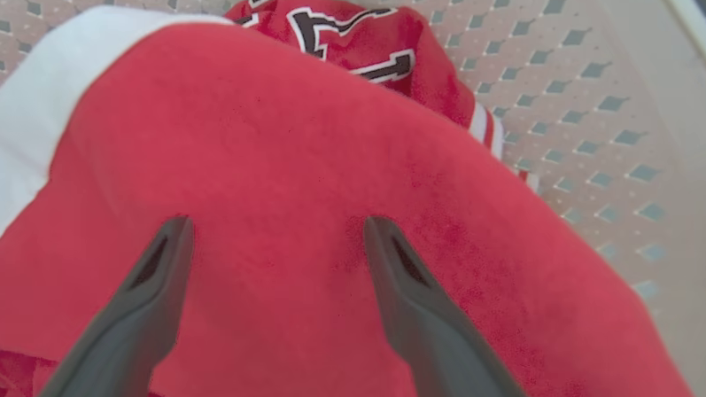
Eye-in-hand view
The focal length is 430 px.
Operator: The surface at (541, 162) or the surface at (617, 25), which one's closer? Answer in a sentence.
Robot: Comparing the surface at (617, 25) with the surface at (541, 162), the nearer to the camera is the surface at (617, 25).
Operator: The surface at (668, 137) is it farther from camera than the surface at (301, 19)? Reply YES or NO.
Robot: NO
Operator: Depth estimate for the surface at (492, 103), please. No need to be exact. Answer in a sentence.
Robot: The distance from the camera to the surface at (492, 103) comes out to 19 cm.
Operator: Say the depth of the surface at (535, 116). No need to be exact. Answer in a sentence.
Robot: Relative to the camera, the surface at (535, 116) sits at a depth of 18 cm.
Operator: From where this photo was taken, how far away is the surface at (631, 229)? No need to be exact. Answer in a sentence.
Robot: From the lens, the surface at (631, 229) is about 16 cm away.
